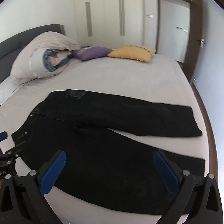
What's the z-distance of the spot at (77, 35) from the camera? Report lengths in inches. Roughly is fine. Approximately 69 inches.
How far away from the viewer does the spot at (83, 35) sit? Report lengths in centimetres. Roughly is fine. Looks like 177 centimetres.
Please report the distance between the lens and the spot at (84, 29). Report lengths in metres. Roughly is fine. Depth: 1.65 metres.
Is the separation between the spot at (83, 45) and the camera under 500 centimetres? yes
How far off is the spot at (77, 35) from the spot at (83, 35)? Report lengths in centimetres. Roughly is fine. approx 14 centimetres
